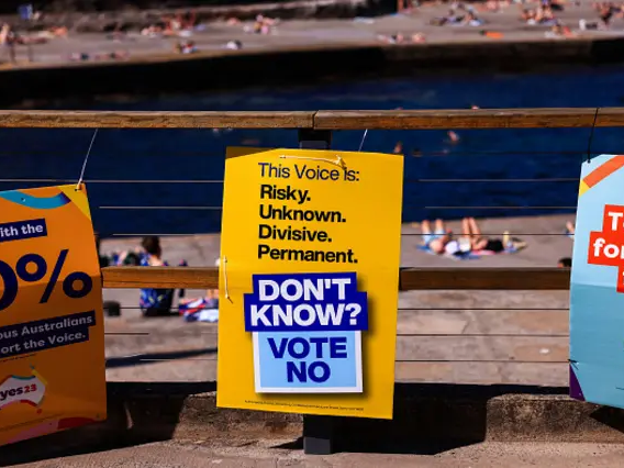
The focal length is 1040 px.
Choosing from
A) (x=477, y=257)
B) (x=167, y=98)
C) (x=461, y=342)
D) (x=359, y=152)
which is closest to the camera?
(x=359, y=152)

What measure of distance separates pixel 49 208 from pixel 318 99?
96.5 ft

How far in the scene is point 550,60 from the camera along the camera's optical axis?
116ft

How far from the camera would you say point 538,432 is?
515 centimetres

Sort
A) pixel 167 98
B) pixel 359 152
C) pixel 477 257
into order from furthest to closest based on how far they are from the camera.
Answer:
pixel 167 98 > pixel 477 257 > pixel 359 152

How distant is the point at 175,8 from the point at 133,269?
3733cm

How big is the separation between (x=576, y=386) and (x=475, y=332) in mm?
4397

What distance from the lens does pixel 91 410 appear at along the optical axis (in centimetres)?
501

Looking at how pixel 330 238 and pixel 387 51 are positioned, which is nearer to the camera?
pixel 330 238

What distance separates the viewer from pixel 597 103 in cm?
3431

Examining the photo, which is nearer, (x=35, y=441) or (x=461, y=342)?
(x=35, y=441)

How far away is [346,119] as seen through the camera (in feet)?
15.4

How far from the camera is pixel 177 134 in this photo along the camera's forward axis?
1249 inches

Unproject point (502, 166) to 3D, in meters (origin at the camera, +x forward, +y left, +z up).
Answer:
(27.78, -5.08, 1.80)

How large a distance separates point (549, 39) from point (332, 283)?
32199 millimetres

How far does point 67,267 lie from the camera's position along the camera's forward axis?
189 inches

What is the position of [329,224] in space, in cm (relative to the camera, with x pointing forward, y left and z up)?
(469, -8, 4)

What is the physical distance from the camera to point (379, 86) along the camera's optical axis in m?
34.8

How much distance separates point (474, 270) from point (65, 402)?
2.03m

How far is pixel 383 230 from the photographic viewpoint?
4.69 meters

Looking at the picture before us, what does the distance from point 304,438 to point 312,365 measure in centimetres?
45

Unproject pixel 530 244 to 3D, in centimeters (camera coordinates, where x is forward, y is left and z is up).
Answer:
(1470, -307, -15)

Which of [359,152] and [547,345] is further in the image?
[547,345]
